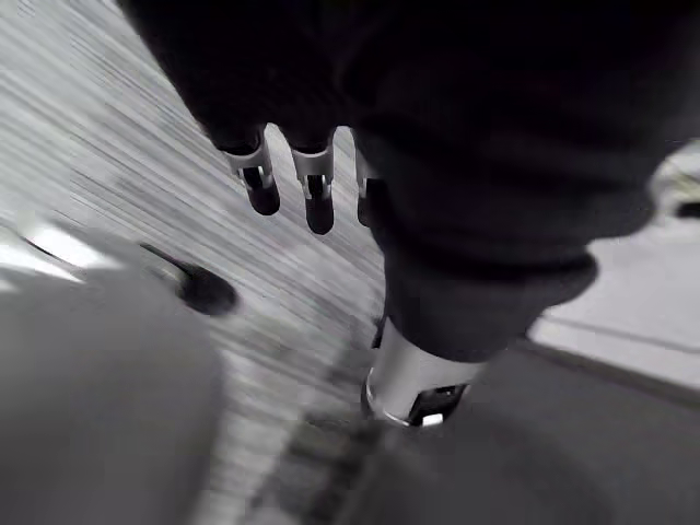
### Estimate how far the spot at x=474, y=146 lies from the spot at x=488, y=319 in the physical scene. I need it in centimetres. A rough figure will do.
Approximately 4 cm.

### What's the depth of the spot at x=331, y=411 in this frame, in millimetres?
Its depth is about 749 mm.

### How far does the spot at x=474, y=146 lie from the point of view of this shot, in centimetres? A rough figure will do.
The depth is 5 cm.

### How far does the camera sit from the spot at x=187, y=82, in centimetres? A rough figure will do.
7 cm.

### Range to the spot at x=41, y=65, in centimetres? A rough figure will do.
Maybe 42 cm.

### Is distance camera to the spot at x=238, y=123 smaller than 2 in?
No

